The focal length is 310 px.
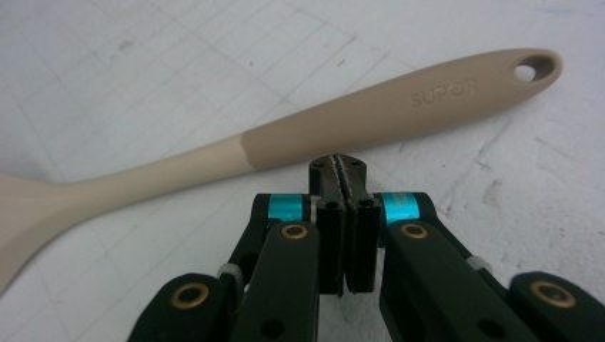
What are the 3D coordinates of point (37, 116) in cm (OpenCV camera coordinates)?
(-14.0, -2.9, 16.3)

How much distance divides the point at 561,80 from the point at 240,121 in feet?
0.432

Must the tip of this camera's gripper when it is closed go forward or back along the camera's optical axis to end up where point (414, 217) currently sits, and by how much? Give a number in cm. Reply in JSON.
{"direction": "back", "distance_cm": 3.9}

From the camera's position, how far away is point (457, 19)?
146 mm

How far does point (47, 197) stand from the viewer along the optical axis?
126 mm

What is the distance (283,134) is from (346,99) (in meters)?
0.026

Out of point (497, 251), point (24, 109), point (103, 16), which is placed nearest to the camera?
point (497, 251)

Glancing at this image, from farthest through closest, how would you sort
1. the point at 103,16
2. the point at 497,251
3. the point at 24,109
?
the point at 103,16
the point at 24,109
the point at 497,251

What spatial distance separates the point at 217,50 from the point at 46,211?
10.7 centimetres

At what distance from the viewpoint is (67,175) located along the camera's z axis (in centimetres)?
14.0

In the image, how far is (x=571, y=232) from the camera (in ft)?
0.315

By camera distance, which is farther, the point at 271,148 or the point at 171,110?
the point at 171,110

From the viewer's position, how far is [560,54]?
0.128m

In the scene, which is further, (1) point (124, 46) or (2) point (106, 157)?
(1) point (124, 46)

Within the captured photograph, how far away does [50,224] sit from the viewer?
0.125 metres

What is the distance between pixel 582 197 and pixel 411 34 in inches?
3.74

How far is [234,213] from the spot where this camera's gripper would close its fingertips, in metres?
0.036

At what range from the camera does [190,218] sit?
0.393 ft

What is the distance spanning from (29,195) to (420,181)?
15.7 cm

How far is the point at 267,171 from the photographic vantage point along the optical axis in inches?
4.88

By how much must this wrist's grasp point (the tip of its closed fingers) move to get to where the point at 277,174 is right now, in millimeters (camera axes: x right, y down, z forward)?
(-19, -5, 10)

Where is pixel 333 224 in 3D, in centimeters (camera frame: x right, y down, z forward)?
(0.7, 1.3, 7.2)

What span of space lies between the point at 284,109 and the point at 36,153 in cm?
12.4

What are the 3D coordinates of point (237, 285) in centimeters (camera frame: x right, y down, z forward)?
(-1.3, 2.4, 6.4)

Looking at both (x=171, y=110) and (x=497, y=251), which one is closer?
(x=497, y=251)

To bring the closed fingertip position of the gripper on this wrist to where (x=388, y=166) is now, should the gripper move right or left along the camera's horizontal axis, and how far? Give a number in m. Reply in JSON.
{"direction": "right", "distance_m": 0.024}

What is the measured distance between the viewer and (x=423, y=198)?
0.077 metres
